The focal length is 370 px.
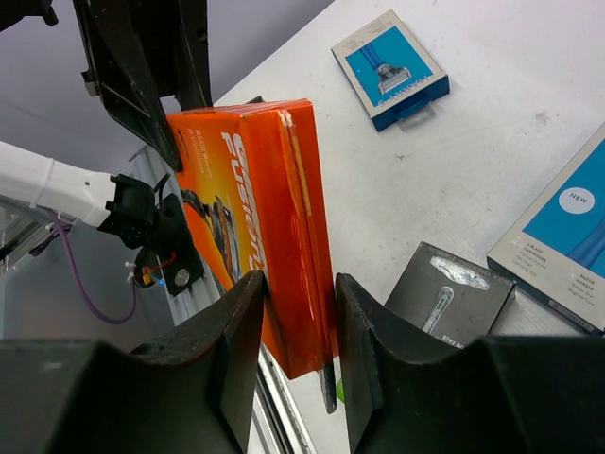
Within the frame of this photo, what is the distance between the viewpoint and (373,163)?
1.727ft

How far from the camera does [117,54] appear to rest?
0.217 metres

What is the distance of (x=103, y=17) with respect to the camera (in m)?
0.208

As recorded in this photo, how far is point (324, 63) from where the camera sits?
66.2cm

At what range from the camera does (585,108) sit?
1.389 feet

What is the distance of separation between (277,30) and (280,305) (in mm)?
791

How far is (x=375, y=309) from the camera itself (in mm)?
98

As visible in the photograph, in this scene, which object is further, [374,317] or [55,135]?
[55,135]

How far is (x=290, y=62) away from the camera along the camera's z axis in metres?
0.708

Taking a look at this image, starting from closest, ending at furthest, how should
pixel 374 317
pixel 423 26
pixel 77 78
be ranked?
pixel 374 317, pixel 423 26, pixel 77 78

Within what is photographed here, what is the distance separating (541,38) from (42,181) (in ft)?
2.210

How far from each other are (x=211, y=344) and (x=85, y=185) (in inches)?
20.27

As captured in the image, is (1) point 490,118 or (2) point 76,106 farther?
(2) point 76,106

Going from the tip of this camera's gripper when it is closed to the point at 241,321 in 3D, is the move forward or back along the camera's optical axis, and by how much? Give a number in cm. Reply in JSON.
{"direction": "back", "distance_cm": 5.8}

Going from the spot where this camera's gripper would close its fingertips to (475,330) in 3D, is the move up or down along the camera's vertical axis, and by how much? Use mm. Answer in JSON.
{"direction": "down", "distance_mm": 76}

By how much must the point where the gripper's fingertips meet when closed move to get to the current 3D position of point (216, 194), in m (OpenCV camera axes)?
(-0.037, -0.034, 0.030)

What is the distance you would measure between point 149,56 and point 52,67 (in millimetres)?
523

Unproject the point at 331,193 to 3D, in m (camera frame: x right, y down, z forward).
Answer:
(0.044, -0.047, 0.539)

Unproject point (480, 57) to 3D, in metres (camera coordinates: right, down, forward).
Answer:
(0.253, -0.236, 0.517)

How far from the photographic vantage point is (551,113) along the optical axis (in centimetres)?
43.9

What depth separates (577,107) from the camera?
1.406 feet

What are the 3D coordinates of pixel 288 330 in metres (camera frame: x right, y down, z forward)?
(-0.004, 0.038, 0.135)

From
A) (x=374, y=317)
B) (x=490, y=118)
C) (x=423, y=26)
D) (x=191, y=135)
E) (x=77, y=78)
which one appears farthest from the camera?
(x=77, y=78)

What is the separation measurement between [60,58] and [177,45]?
531 mm

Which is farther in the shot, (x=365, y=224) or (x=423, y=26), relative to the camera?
(x=423, y=26)

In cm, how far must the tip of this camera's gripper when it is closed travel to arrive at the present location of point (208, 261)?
12.4
